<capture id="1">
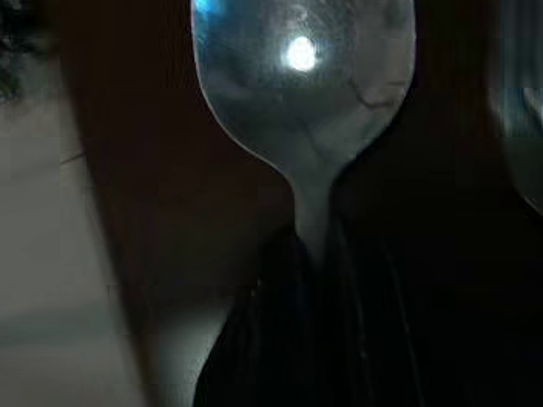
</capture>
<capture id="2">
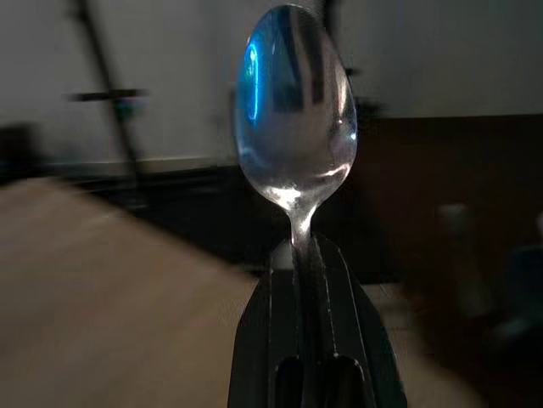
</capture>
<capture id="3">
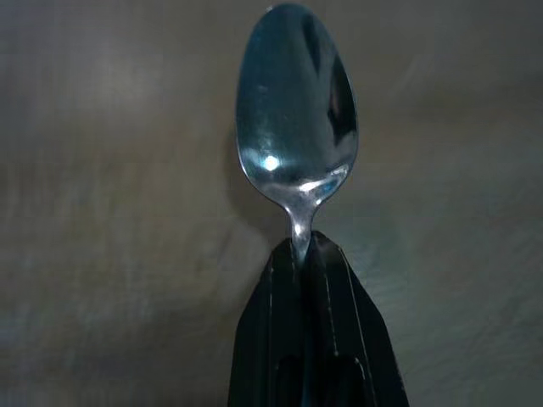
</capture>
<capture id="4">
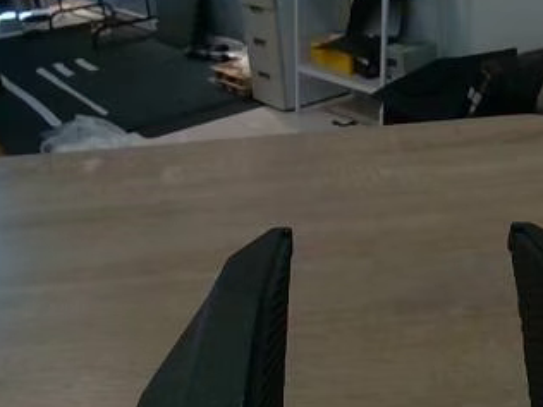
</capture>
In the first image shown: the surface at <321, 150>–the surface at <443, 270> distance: 28 mm
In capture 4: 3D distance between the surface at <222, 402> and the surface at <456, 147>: 548 mm
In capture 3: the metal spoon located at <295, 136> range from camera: 107 mm
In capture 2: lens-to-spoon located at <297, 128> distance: 114 mm
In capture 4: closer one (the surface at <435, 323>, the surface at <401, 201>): the surface at <435, 323>
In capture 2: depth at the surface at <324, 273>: 82 mm
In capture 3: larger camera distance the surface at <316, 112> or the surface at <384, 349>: the surface at <316, 112>
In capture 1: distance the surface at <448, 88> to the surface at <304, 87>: 24 mm
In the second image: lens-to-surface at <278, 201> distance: 118 mm
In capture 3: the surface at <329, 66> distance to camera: 108 mm
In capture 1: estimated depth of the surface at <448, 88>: 107 mm
